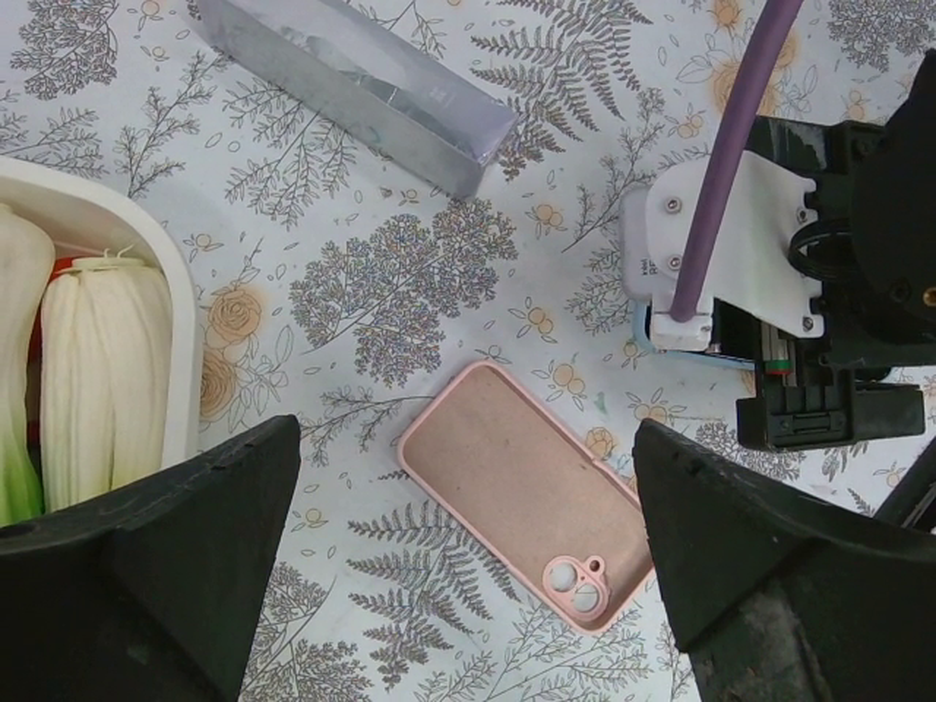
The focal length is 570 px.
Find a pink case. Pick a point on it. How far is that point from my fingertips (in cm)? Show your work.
Where the fingertips would meet: at (462, 430), depth ≈ 14.9 cm
Pink case: at (486, 449), depth ≈ 31.2 cm
Forward = object depth - fingertip depth = 31.2 - 14.9 = 16.3 cm
Right of the fingertips ≈ 1.1 cm
Down from the fingertips ≈ 3.2 cm
Distance = sqrt(forward^2 + right^2 + down^2) = sqrt(16.3^2 + 1.1^2 + 3.2^2) = 16.6 cm
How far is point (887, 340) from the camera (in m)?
0.213
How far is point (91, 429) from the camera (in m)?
0.252
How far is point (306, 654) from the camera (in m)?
0.294
